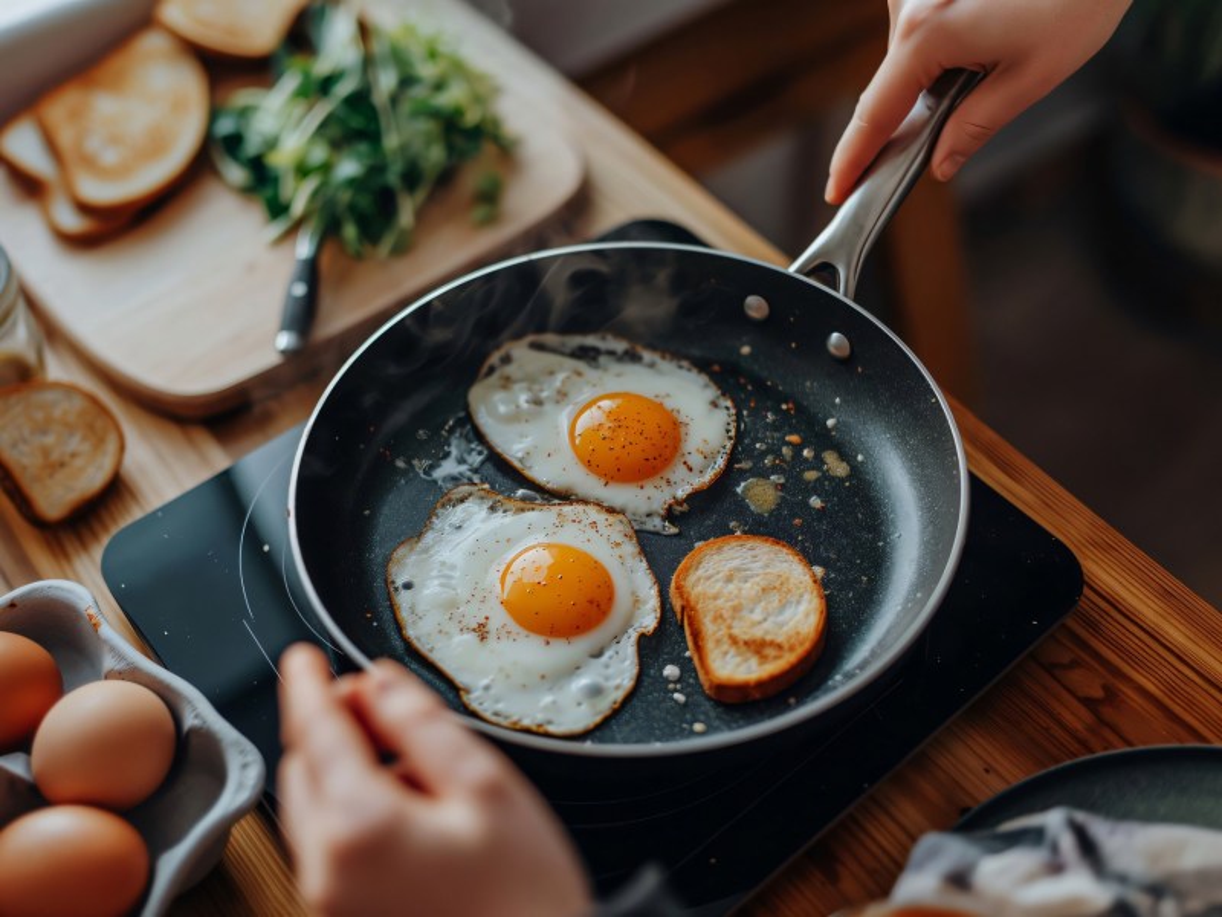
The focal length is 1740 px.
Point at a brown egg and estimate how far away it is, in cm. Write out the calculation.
Location: (104, 745)
Endpoints: (34, 774), (173, 717)
Size in the image = √((173 − 34)² + (774 − 717)²) = 150 px
Physical size ≈ 5.5 cm
Depth = focal length × physical size / size in the image = 1740 × 5.5 / 150 = 63.8 cm
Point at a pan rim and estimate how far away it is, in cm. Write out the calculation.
Location: (691, 742)
Endpoints: (297, 448), (938, 604)
Size in the image = √((938 − 297)² + (604 − 448)²) = 660 px
Physical size ≈ 24.5 cm
Depth = focal length × physical size / size in the image = 1740 × 24.5 / 660 = 64.6 cm
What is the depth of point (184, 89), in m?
0.964
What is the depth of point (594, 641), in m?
0.743
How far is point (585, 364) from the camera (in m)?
0.841
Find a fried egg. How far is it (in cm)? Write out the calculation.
Location: (527, 607)
Endpoints: (408, 540), (637, 668)
Size in the image = √((637 − 408)² + (668 − 540)²) = 262 px
Physical size ≈ 11.3 cm
Depth = focal length × physical size / size in the image = 1740 × 11.3 / 262 = 75.0 cm
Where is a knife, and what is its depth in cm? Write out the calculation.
Location: (301, 291)
Endpoints: (289, 353), (313, 220)
Size in the image = √((313 − 289)² + (353 − 220)²) = 135 px
Physical size ≈ 6.7 cm
Depth = focal length × physical size / size in the image = 1740 × 6.7 / 135 = 86.4 cm
